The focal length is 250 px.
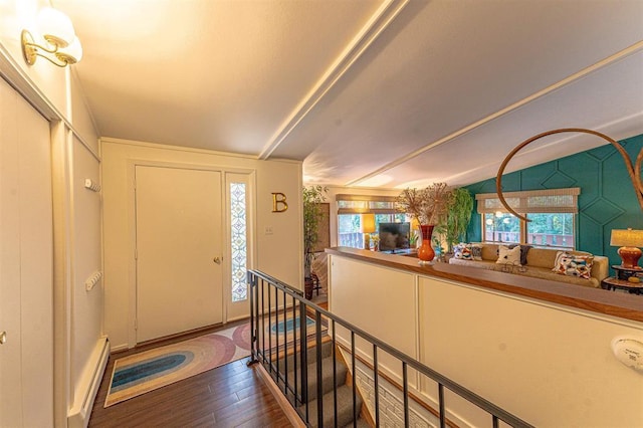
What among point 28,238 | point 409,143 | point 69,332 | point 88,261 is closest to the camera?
point 28,238

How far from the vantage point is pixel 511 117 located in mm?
3221

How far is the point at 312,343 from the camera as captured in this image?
108 inches

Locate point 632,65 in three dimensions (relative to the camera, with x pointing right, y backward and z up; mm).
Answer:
(2975, -2395, 1418)

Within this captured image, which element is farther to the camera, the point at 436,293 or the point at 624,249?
the point at 624,249

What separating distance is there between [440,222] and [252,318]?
6.72 m

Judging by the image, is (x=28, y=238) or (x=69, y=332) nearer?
(x=28, y=238)

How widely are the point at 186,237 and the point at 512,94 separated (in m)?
4.05

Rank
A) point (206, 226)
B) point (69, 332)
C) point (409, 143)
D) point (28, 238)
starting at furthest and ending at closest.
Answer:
point (409, 143), point (206, 226), point (69, 332), point (28, 238)

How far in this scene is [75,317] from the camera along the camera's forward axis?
1.69 meters

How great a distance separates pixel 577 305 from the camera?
45.1 inches

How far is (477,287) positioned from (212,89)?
2449mm

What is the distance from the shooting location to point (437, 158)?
15.3ft

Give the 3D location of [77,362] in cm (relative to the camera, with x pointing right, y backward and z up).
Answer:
(-173, -177, -105)

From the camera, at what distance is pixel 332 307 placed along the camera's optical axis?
9.47ft

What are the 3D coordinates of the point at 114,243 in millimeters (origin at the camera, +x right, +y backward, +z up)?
(-2232, -2693, -319)

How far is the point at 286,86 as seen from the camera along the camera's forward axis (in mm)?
2107

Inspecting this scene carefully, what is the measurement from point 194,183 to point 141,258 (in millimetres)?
1040

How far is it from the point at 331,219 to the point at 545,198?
196 inches

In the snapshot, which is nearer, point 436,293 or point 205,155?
point 436,293

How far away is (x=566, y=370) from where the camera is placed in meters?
1.21

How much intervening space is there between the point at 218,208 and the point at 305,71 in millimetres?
2081

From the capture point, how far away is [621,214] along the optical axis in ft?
15.8
